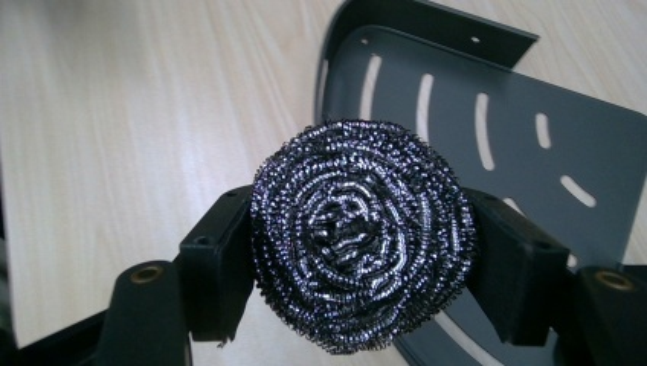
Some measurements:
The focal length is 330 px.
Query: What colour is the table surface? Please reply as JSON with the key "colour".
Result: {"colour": "light beige"}
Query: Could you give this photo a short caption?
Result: Gripper holding a metal scourer
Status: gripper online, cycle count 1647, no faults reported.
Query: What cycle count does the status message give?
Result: 1647 cycles
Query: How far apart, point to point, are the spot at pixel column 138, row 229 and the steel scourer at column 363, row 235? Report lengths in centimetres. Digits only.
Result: 22.1
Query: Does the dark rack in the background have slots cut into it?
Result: Yes, it has several slots cut through it.
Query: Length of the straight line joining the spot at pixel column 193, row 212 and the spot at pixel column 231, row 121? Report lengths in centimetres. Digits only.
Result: 7.3
